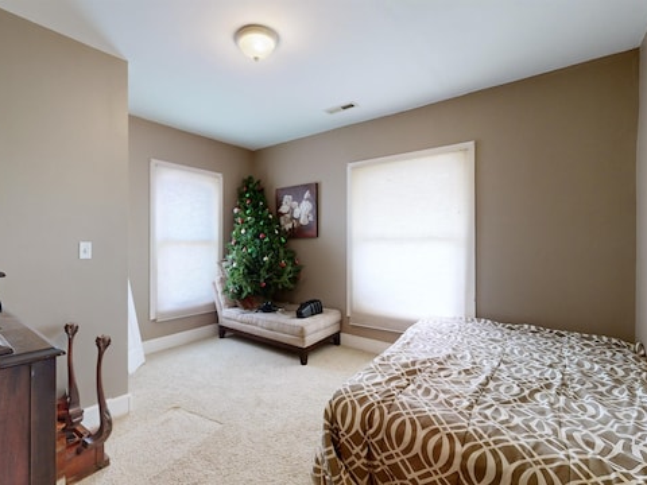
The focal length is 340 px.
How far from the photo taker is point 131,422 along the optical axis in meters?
2.10

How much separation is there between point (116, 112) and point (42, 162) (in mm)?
594

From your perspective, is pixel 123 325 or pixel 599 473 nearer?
pixel 599 473

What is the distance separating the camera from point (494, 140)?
121 inches

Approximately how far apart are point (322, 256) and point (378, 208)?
886 mm

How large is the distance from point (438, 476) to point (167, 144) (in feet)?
12.2

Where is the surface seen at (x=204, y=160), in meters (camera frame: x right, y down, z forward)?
(-1.48, -1.00, 3.98)

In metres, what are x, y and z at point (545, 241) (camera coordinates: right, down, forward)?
(1.70, -0.01, 2.86)

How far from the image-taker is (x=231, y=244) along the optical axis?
4053 millimetres

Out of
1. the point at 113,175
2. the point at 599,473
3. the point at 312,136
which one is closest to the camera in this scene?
the point at 599,473

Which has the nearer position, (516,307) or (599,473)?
(599,473)

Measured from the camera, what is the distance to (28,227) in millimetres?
1791

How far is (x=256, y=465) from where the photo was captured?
1.77 metres

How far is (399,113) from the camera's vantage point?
3.50 meters

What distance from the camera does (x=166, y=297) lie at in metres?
3.60

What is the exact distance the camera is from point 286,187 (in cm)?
431

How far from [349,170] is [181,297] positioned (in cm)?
241

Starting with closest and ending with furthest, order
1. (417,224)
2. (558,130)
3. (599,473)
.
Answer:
(599,473) < (558,130) < (417,224)

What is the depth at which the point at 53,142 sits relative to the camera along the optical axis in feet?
6.17

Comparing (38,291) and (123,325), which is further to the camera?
(123,325)

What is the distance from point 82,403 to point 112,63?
2284mm

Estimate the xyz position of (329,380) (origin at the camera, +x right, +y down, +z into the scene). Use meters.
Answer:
(0.03, 1.17, 2.89)

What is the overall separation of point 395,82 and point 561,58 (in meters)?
1.14
